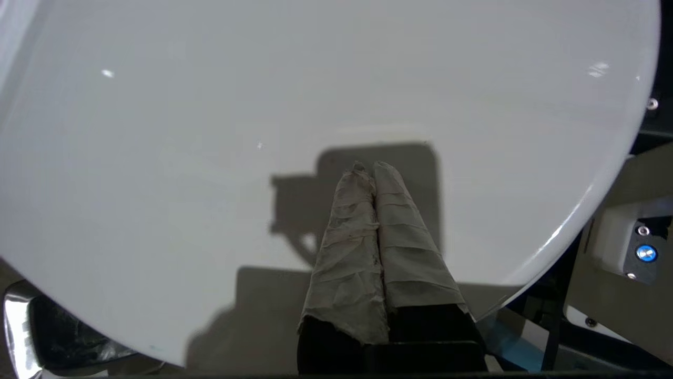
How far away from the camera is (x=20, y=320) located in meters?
0.490

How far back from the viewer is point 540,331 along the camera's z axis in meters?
0.548

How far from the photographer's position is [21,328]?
49.1cm
